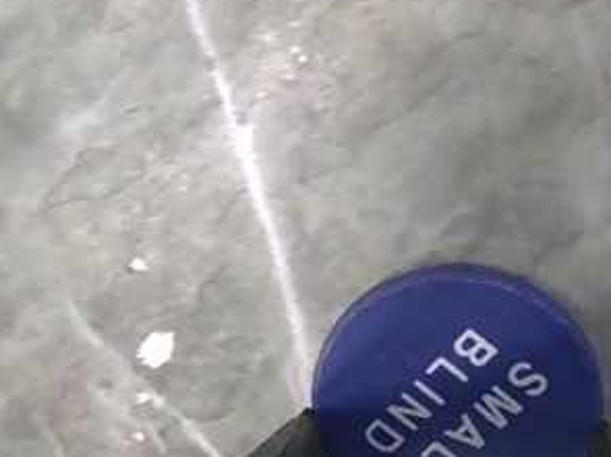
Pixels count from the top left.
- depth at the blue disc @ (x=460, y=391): 0.14 metres
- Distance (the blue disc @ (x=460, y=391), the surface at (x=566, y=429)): 0.02 metres
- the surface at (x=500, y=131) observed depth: 0.13 metres
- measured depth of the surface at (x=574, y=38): 0.12 metres
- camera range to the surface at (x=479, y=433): 0.14 metres
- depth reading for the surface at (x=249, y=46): 0.14 metres
